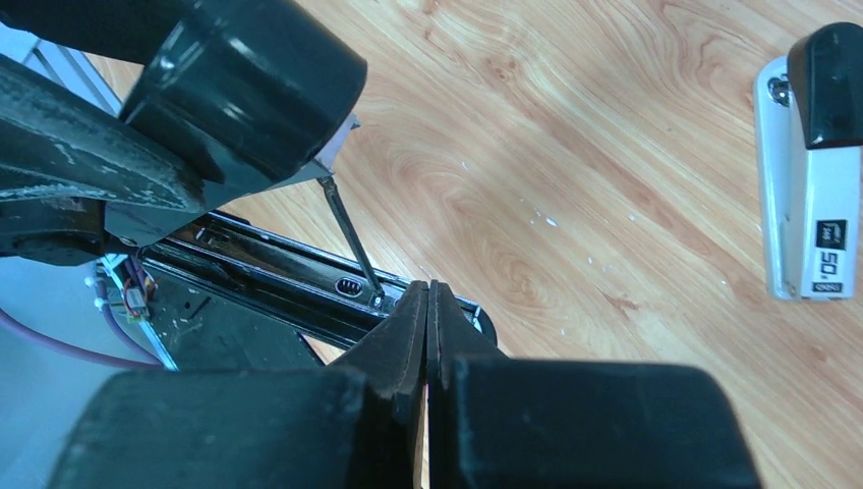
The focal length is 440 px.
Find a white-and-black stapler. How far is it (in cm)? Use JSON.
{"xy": [809, 204], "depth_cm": 23.2}
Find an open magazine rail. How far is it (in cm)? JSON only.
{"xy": [296, 276], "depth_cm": 15.8}
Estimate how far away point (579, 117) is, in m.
0.32
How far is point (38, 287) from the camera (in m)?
0.49
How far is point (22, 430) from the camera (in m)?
0.48
